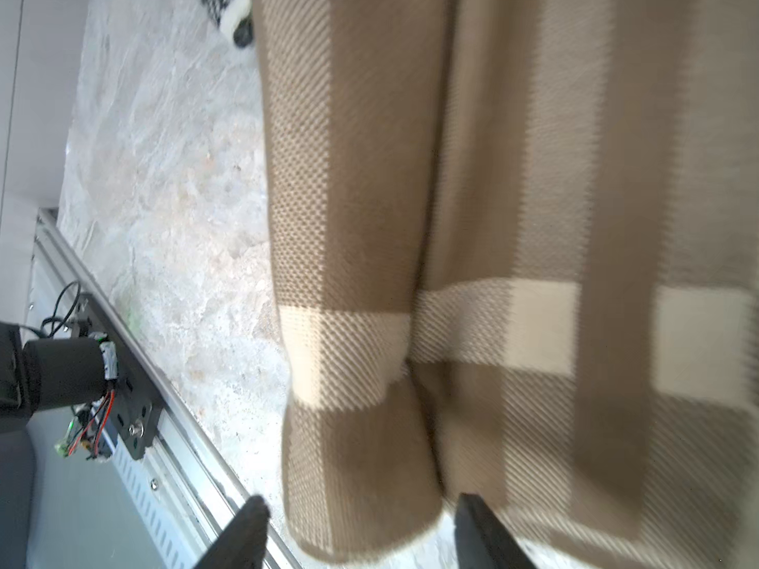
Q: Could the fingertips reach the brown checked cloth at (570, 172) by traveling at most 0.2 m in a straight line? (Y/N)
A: Y
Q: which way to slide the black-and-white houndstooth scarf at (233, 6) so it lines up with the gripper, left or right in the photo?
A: right
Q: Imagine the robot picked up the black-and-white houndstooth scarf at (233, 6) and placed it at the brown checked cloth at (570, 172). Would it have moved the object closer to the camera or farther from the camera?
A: closer
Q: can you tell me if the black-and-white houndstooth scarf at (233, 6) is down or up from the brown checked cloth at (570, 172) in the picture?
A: up
